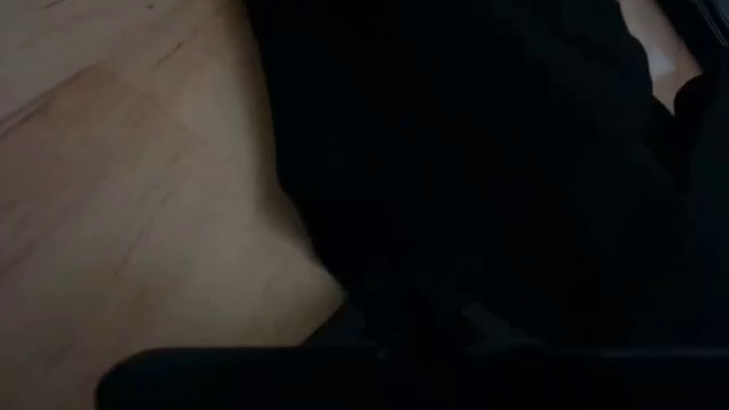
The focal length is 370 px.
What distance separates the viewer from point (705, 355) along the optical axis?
0.118 ft

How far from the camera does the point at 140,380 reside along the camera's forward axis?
36 millimetres

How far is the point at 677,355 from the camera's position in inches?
1.42

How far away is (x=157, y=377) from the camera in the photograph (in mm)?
36

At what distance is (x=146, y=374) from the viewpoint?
3.5cm

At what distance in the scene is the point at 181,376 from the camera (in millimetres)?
36

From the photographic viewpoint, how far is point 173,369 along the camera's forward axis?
3.5cm
